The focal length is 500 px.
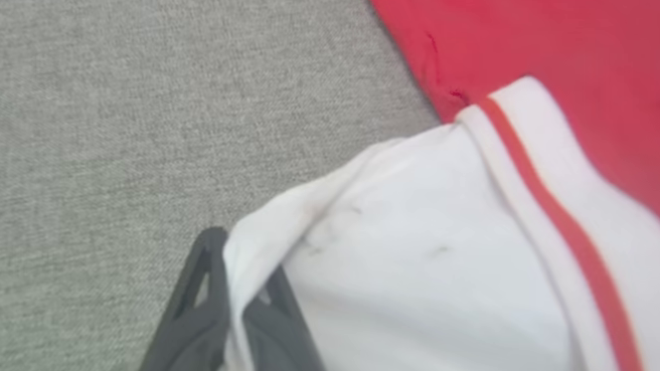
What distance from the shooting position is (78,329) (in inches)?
4.03

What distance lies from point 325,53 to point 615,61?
0.276ft

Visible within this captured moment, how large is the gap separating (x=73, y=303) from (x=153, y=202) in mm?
32

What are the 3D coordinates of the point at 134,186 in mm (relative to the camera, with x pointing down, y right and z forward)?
(0, -52, 124)

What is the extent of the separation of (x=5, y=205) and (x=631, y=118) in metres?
0.165

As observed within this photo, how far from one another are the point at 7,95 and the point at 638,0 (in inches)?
8.30

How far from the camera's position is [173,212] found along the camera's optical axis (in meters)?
0.122

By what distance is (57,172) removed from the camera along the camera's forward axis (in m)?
0.123

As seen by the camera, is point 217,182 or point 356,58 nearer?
point 217,182

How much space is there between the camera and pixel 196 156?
0.132 metres

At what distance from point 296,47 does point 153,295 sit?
92 millimetres

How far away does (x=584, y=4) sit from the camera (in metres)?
0.179

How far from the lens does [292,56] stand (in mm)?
158

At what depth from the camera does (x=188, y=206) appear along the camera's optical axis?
4.85 inches

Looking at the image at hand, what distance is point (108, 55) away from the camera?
0.150m

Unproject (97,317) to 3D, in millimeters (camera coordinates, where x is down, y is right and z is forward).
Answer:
(30, -53, 105)

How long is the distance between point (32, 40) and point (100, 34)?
2.2 centimetres

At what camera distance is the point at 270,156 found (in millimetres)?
135

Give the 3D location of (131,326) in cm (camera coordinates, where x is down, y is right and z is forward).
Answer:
(3.2, -4.5, 10.5)
